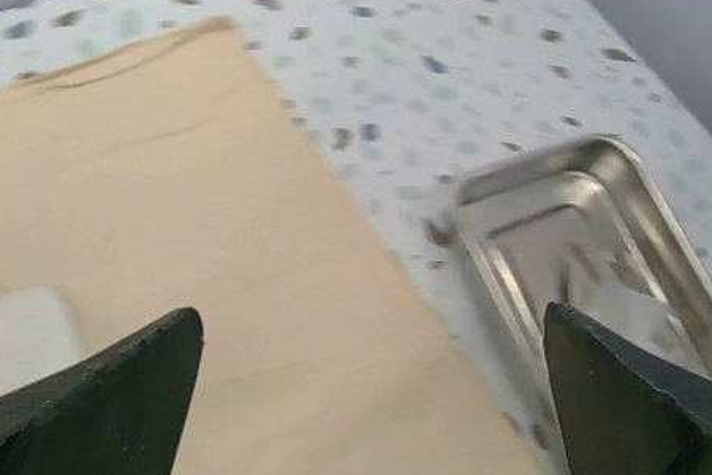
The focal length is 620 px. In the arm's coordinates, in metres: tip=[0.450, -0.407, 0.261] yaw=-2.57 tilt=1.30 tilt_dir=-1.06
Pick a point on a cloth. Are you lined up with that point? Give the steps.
Cloth: at (208, 224)
Spot straight below the gripper: (291, 428)
Gap right in the picture ≈ -0.062 m
Gap up in the picture ≈ 0.122 m
Picture right, in the arm's axes = (cos(yaw), sin(yaw)) = (cos(-2.57), sin(-2.57)) = (-0.841, -0.541)
Picture up, in the arm's axes = (-sin(yaw), cos(yaw)) = (0.541, -0.841)
Move = gap right × picture right + gap up × picture up = -0.062 × (-0.841, -0.541) + 0.122 × (0.541, -0.841) = (0.118, -0.069) m
Target = tip + move = (0.450, -0.407) + (0.118, -0.069) = (0.568, -0.476) m
Length of the move = √(0.118² + (-0.069)²) = 0.137 m
Lined up (within 0.02 m)? 0.137 ≥ 0.02, so no
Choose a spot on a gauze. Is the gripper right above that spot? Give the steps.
Gauze: at (18, 331)
Spot straight below the gripper: (291, 428)
Gap right in the picture ≈ -0.151 m
Gap up in the picture ≈ 0.042 m
Picture right, in the arm's axes = (cos(yaw), sin(yaw)) = (cos(-2.57), sin(-2.57)) = (-0.841, -0.541)
Picture up, in the arm's axes = (-sin(yaw), cos(yaw)) = (0.541, -0.841)
Move = gap right × picture right + gap up × picture up = -0.151 × (-0.841, -0.541) + 0.042 × (0.541, -0.841) = (0.150, 0.046) m
Target = tip + move = (0.450, -0.407) + (0.150, 0.046) = (0.600, -0.361) m
Length of the move = √(0.150² + 0.046²) = 0.157 m
Lined up (within 0.02 m)? 0.157 ≥ 0.02, so no
